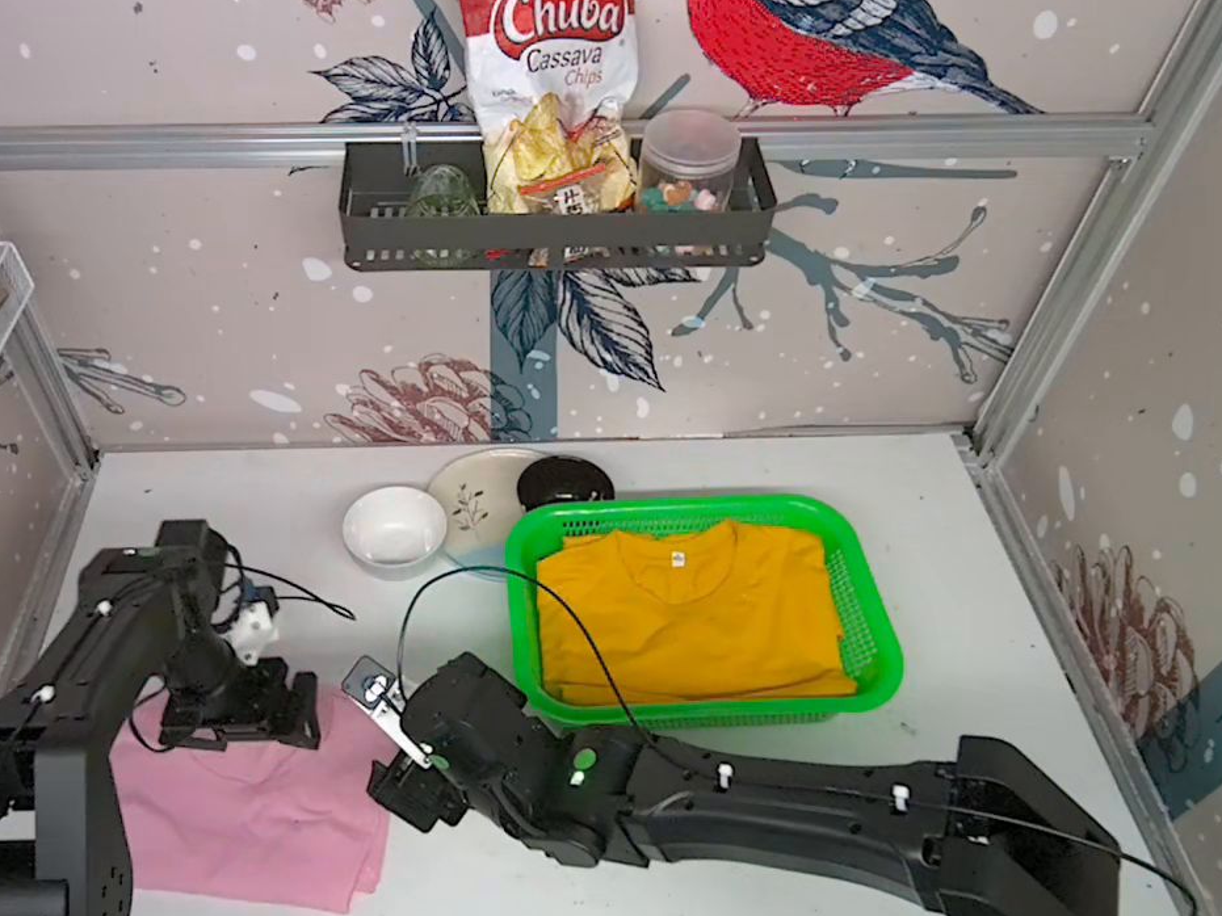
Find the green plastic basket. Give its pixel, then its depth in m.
(872, 655), 0.947 m
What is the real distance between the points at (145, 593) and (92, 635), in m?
0.06
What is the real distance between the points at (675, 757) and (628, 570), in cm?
46.5
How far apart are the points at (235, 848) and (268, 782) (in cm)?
6.5
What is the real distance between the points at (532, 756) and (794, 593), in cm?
51.3
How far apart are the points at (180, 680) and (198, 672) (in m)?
0.01
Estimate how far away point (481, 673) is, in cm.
76.9
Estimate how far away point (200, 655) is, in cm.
74.7
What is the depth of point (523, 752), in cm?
62.0
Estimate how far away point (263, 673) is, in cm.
81.9
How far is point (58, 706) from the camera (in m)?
0.51
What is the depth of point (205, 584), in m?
0.71
